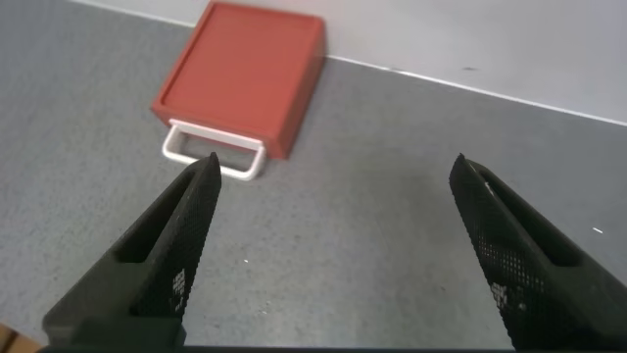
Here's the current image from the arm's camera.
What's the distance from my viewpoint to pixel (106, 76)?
581 mm
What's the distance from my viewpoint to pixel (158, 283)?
72 mm
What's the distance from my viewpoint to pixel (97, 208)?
487 mm
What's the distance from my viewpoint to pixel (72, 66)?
600 mm
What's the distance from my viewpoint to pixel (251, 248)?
441 mm
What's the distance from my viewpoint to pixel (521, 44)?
402 mm
